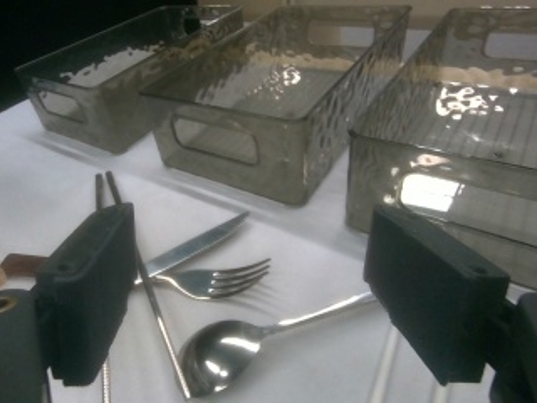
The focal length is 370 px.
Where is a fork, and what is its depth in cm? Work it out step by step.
Position in the image: (203, 284)
Opposite edges: (211, 271), (214, 300)
Size in pixels = sqrt((214 - 211)^2 + (300 - 271)^2) = 29 px
Actual size: about 2.0 cm
Depth = focal length * actual size / size in pixels = 370 * 2.0 / 29 = 25.5 cm
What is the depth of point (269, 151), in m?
0.260
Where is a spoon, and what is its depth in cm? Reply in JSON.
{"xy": [218, 351], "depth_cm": 19.6}
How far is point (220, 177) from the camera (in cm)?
31.4
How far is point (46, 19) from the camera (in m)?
0.560
